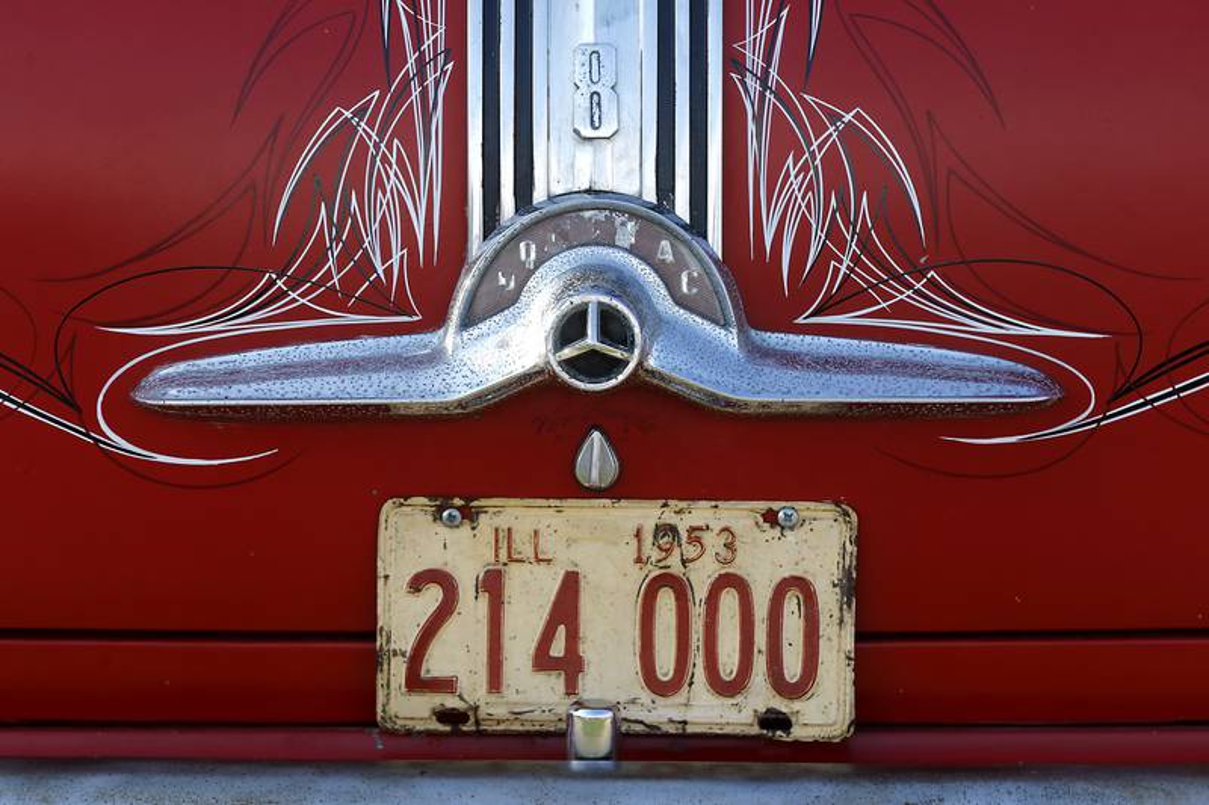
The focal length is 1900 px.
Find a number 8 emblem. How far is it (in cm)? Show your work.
Position in the image: (596, 91)
Edges: (596, 44), (596, 138)
Size in pixels = 138 - 44 = 94 px
Actual size ≈ 6.0 cm
Distance = focal length · actual size / size in pixels = 1900 · 6.0 / 94 = 121.3 cm
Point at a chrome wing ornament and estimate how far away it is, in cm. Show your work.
Position in the image: (596, 337)
Edges: (150, 375), (1057, 390)
Size in pixels = √((1057 - 150)² + (390 - 375)²) = 907 px
Actual size ≈ 57.2 cm
Distance = focal length · actual size / size in pixels = 1900 · 57.2 / 907 = 119.8 cm
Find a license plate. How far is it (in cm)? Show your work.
Position in the image: (614, 616)
Edges: (378, 612), (850, 621)
Size in pixels = √((850 - 378)² + (621 - 612)²) = 472 px
Actual size ≈ 30.2 cm
Distance = focal length · actual size / size in pixels = 1900 · 30.2 / 472 = 121.6 cm
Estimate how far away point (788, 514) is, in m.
1.219
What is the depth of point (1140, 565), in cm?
123.6
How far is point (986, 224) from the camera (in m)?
1.211
